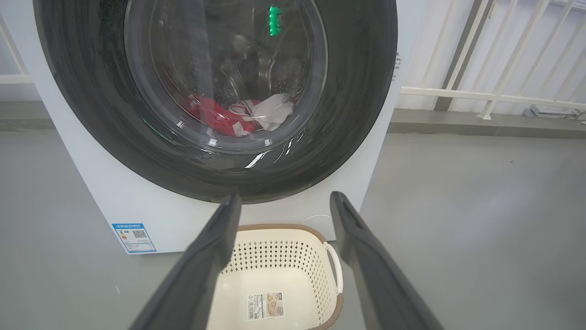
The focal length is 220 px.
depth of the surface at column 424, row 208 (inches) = 33
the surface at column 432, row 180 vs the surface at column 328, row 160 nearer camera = surface at column 328, row 160
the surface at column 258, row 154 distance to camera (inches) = 17
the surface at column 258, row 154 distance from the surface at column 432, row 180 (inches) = 36
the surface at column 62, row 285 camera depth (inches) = 20
